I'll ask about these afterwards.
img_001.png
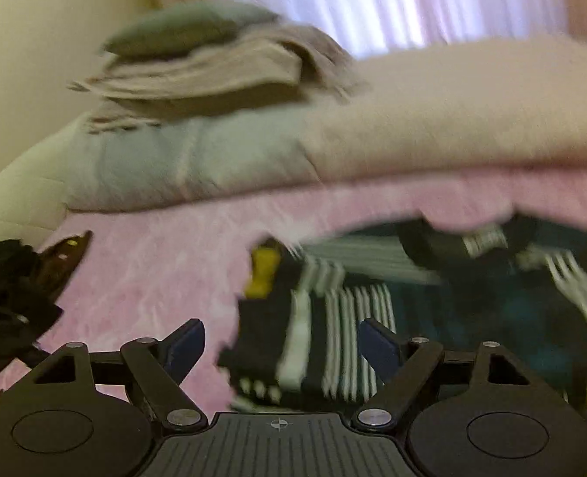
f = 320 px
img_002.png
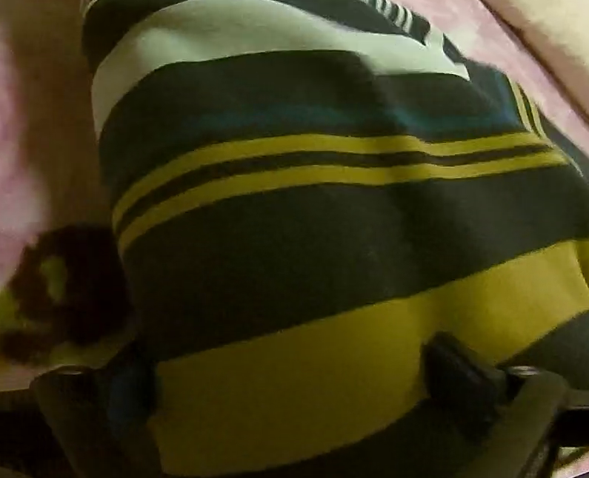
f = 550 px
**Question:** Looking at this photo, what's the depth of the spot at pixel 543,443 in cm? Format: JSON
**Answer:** {"estimate_cm": 7.2}

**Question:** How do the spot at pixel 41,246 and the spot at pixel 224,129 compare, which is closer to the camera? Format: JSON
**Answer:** {"estimate": "spot at pixel 224,129"}

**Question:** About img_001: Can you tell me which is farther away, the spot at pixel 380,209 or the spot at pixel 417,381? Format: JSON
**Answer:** {"estimate": "spot at pixel 380,209"}

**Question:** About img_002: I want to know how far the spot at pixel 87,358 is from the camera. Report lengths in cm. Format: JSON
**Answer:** {"estimate_cm": 16.5}

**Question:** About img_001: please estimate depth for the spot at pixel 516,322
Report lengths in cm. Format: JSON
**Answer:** {"estimate_cm": 21.7}

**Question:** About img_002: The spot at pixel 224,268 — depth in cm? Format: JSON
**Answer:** {"estimate_cm": 12.5}

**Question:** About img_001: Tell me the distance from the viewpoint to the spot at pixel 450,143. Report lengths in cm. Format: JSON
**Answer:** {"estimate_cm": 43.8}

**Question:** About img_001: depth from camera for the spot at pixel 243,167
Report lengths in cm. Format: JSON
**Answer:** {"estimate_cm": 56.3}

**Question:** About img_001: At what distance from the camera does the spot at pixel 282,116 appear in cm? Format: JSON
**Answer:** {"estimate_cm": 55.5}

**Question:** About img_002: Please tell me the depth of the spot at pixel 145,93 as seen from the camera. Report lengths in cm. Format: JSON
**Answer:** {"estimate_cm": 13.9}

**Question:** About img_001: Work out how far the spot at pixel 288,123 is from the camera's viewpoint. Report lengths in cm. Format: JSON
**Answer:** {"estimate_cm": 54.6}

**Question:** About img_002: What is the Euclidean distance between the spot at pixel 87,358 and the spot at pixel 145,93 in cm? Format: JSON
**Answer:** {"estimate_cm": 8.4}

